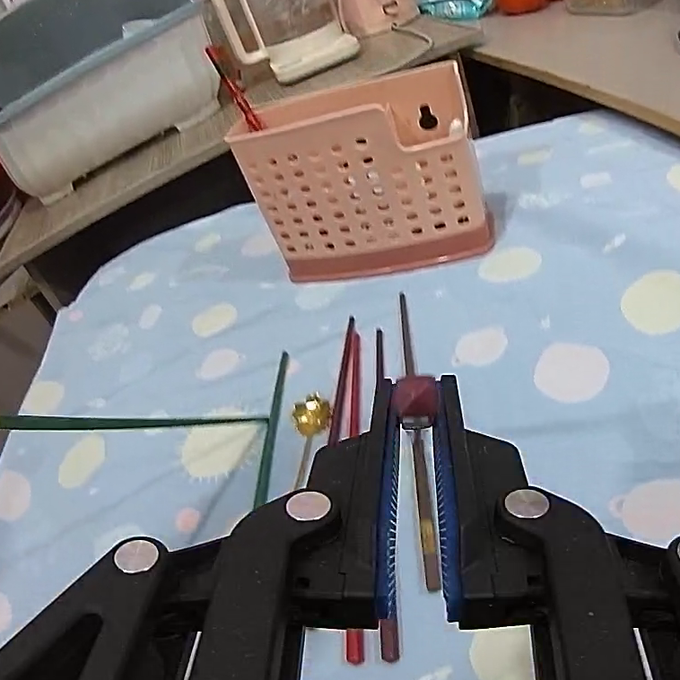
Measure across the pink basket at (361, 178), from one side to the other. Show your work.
Real span ≈ 15.8 cm
Opposite edges: (339, 88), (382, 273)
Span in pixels = √((382 − 339)² + (273 − 88)²) = 190 px
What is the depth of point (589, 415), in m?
0.299
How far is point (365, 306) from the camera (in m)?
0.435
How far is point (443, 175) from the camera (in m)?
0.414
